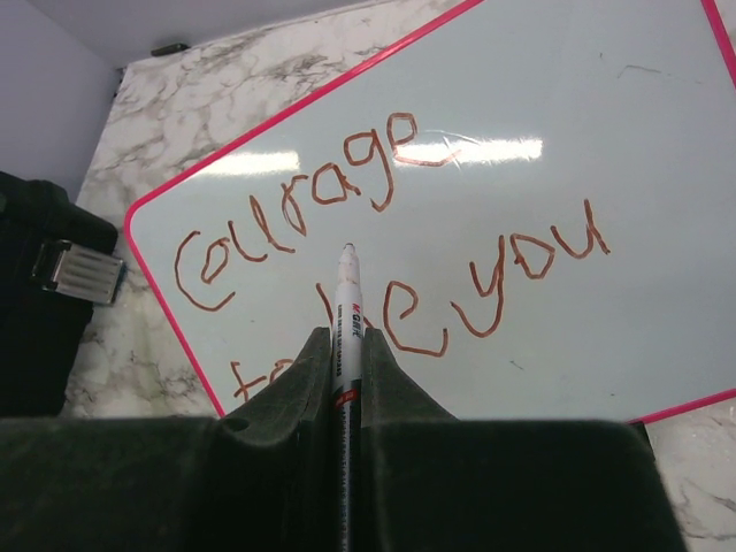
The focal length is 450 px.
Prompt: how much further is the spot at (200, 77) than the spot at (236, 449) from the cam
(A) 660 mm
(B) 343 mm
(C) 1269 mm
(D) 179 mm
Response: (A)

Prompt: Depth of the spot at (163, 303) from the viewer?
(A) 365 mm
(B) 561 mm
Response: (A)

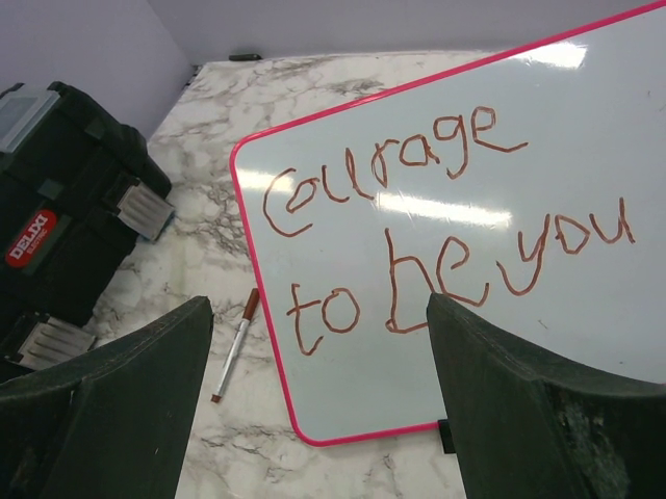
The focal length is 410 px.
Prompt: how much further is the spot at (73, 145) than the spot at (644, 164) from the cam
(A) 213 mm
(B) 97 mm
Response: (A)

Prompt: Depth of the spot at (351, 75) from the viewer?
(A) 156 mm
(B) 74 mm
(C) 696 mm
(D) 330 mm
Response: (C)

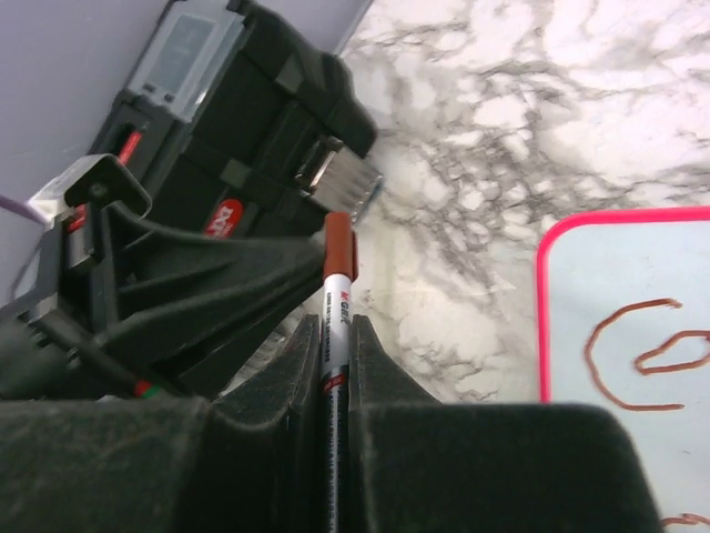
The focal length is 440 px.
Prompt: how much further is the spot at (182, 172) than the spot at (73, 470) from the cam
(A) 161 mm
(B) 349 mm
Response: (B)

Prompt: Depth of the spot at (20, 180) from the viewer?
(A) 954 mm
(B) 1955 mm
(C) 466 mm
(D) 227 mm
Response: (C)

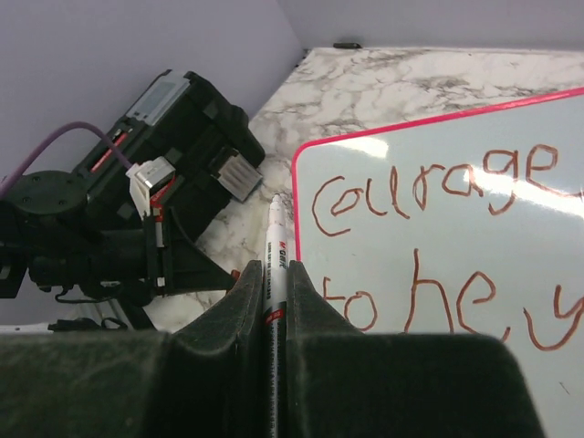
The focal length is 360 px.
Prompt: how much further is the spot at (140, 43) than the spot at (92, 256) from the cam
(A) 332 mm
(B) 616 mm
Response: (A)

Prompt: Depth of the spot at (547, 78) from the viewer?
(A) 55 mm
(B) 115 mm
(C) 506 mm
(D) 241 mm
Response: (C)

